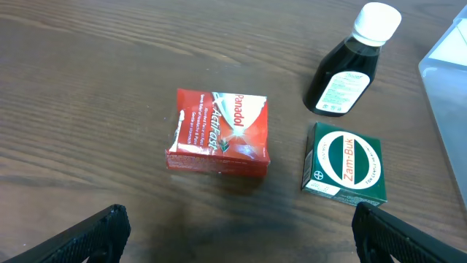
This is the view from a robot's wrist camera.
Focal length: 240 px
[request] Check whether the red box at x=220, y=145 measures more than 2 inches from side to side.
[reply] Yes
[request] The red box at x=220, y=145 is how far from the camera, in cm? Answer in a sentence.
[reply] Relative to the camera, the red box at x=220, y=145 sits at a depth of 19.1 centimeters.
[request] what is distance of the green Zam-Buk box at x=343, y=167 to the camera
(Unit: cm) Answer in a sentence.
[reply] Looking through the camera, the green Zam-Buk box at x=343, y=167 is about 19.8 centimeters away.
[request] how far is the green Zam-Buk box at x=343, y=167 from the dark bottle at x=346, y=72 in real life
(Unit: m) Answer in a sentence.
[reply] The distance separating the dark bottle at x=346, y=72 and the green Zam-Buk box at x=343, y=167 is roughly 0.084 meters.
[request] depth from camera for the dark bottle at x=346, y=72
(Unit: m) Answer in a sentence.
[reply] The dark bottle at x=346, y=72 sits 0.210 meters from the camera.
